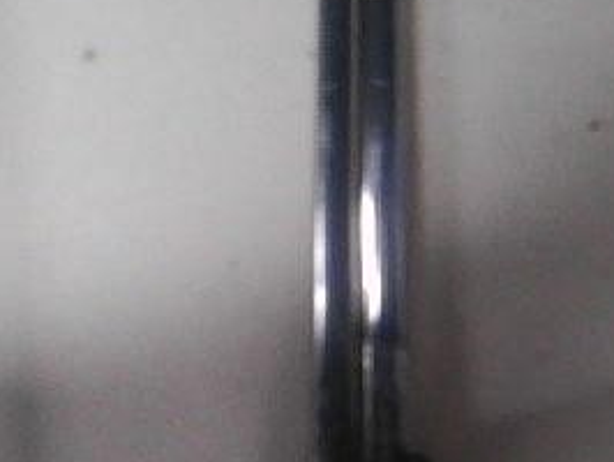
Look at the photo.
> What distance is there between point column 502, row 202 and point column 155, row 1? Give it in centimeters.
4.1 cm
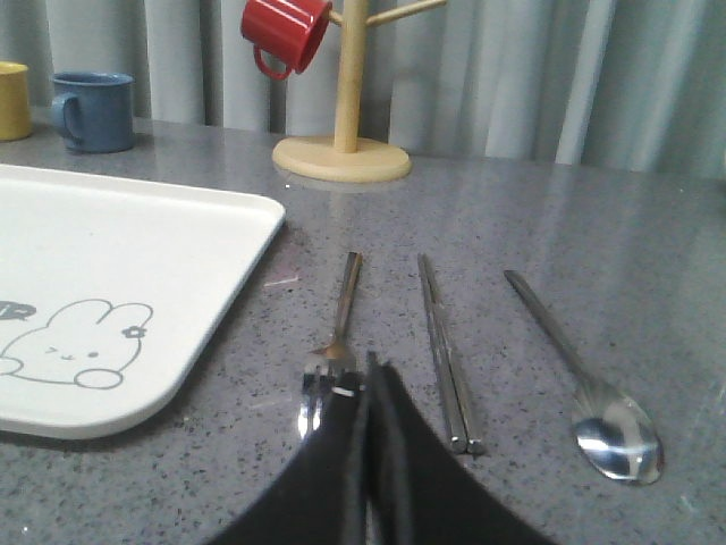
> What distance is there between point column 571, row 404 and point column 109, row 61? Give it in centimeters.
69.8 cm
